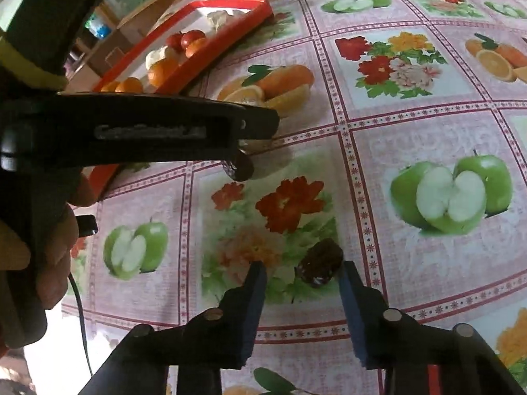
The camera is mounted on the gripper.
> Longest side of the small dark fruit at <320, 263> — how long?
1.0 inches.
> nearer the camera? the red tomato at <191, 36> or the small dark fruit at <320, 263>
The small dark fruit.
